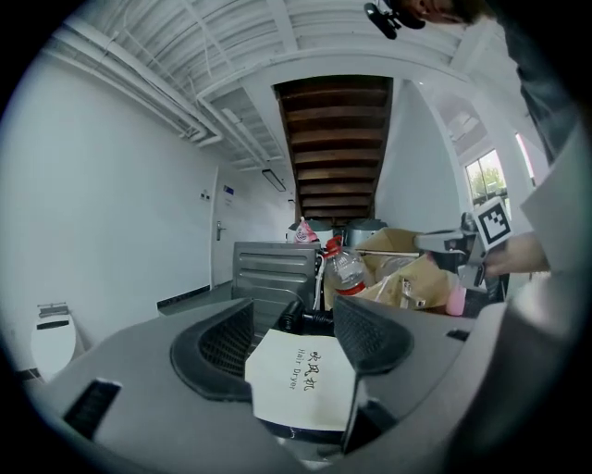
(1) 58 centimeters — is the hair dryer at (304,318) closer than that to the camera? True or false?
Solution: True.
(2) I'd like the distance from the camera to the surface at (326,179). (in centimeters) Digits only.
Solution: 197.8
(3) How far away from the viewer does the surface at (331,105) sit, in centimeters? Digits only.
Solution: 123.6
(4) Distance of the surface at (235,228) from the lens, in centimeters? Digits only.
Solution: 265.6
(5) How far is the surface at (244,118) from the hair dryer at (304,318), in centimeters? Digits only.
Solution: 234.9
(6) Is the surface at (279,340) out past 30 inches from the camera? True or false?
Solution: False.
